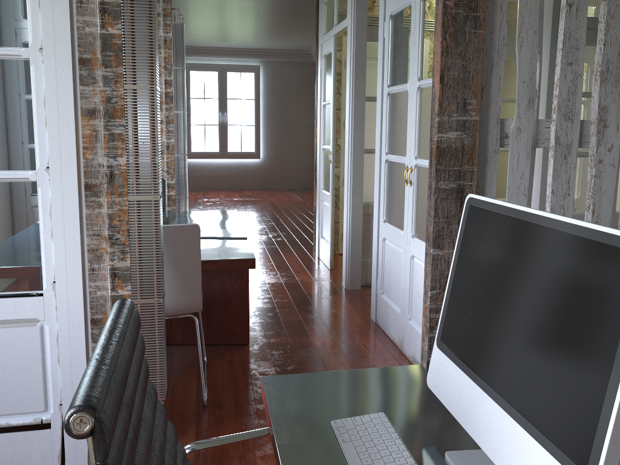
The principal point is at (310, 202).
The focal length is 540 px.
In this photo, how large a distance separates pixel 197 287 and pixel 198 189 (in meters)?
9.28

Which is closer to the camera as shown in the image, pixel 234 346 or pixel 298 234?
pixel 234 346

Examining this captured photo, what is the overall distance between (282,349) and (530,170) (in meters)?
1.84

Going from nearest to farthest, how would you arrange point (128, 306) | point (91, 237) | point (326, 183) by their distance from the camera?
point (128, 306), point (91, 237), point (326, 183)

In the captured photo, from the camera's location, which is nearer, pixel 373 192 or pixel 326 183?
pixel 373 192

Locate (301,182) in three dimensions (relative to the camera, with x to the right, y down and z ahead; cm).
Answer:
(-20, -45, 1199)

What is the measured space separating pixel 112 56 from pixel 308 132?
10.0 metres

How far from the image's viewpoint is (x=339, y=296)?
434cm

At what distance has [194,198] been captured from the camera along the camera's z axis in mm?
10293

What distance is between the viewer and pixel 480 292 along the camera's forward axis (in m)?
1.00

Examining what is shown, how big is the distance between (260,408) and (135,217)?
1198 mm

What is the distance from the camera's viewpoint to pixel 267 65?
37.7 ft

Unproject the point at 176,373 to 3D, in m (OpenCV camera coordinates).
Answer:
(-0.74, 0.94, 2.96)

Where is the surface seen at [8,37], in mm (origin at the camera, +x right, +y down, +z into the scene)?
(-1052, -577, 1872)

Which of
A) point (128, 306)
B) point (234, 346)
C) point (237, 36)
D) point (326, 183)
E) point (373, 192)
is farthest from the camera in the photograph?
point (237, 36)

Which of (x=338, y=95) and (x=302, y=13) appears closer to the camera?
(x=338, y=95)

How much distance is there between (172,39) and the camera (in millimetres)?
4845

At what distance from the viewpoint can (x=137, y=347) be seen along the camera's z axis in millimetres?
969

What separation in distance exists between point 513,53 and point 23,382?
437 cm

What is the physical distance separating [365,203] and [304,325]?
1305mm

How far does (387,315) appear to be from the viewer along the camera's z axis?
11.6 feet

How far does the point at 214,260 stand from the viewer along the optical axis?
9.23ft

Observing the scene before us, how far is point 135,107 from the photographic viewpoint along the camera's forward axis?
76.6 inches
